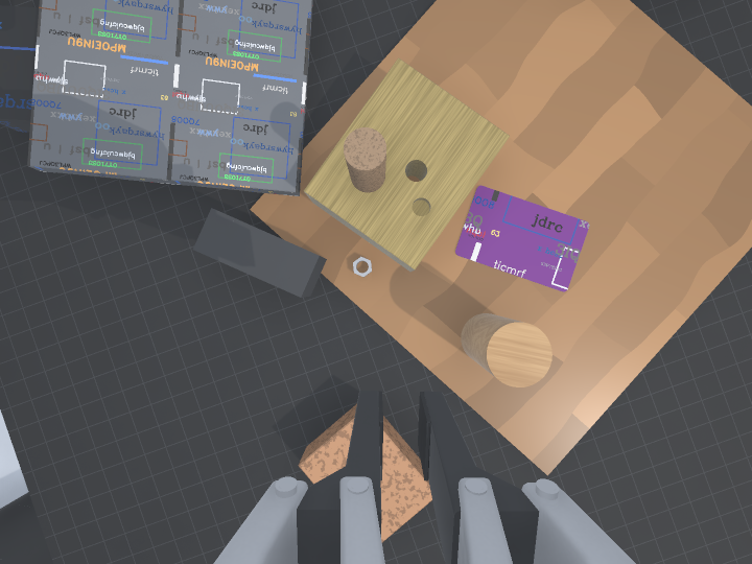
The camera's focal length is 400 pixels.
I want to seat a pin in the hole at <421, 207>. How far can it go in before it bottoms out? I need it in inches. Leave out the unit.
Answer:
0.2
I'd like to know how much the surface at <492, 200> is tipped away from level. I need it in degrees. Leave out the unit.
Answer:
0
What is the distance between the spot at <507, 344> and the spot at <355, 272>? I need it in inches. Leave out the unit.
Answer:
4.6
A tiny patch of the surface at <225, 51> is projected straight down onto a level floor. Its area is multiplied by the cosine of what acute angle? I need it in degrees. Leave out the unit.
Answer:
9
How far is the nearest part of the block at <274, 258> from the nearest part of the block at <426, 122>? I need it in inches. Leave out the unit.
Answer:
1.1
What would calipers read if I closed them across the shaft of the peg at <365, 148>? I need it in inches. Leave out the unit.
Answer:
0.9
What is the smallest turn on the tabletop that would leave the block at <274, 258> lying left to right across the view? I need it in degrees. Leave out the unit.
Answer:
24
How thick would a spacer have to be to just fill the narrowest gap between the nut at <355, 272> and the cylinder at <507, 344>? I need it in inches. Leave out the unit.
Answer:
3.1
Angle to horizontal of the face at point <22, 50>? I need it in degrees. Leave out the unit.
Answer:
0
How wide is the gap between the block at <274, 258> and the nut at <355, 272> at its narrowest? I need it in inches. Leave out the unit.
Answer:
0.8
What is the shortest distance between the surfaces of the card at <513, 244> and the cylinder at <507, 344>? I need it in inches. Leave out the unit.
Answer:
1.3
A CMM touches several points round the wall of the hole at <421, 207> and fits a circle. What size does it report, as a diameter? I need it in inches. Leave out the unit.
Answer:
0.5
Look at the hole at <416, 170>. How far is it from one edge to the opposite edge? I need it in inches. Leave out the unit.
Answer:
0.6
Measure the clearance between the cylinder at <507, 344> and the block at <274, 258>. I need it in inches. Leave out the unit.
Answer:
4.4
